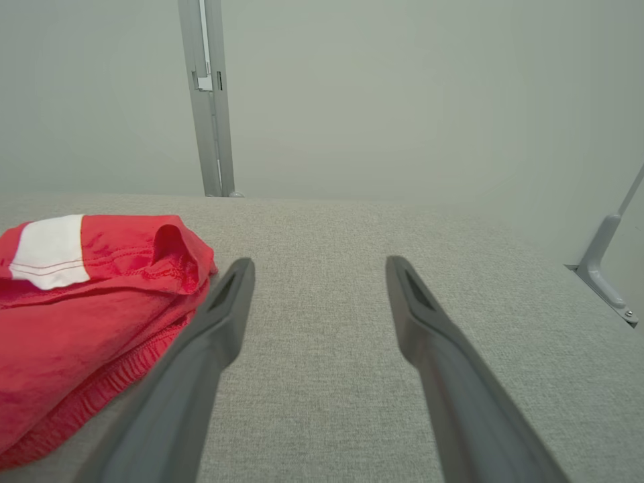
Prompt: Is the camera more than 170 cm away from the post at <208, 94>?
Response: No

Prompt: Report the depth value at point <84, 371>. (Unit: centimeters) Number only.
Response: 16.3

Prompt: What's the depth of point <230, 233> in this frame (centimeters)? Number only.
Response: 36.7

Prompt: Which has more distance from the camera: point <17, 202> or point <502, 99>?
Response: point <502, 99>

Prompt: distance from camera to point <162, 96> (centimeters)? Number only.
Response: 66.5

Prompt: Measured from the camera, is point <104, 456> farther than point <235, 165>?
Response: No

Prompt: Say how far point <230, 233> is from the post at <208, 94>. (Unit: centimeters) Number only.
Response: 44.3

